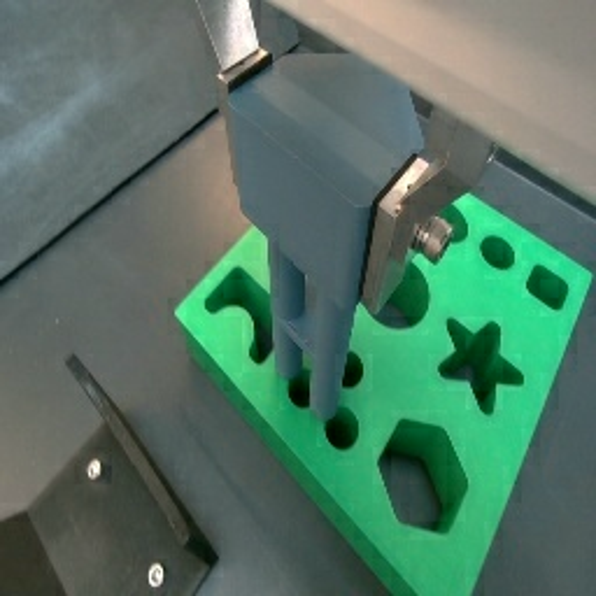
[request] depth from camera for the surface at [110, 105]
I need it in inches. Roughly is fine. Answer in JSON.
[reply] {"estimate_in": 15}
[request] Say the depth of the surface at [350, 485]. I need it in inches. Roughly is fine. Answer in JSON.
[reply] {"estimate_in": 8}
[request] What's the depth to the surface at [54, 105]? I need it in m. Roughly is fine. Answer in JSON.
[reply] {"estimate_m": 0.37}
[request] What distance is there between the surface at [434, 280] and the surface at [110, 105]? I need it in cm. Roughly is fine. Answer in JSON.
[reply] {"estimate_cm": 36}
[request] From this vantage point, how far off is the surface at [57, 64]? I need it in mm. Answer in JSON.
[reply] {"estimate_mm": 366}
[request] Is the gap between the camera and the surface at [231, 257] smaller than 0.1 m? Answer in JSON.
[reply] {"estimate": false}
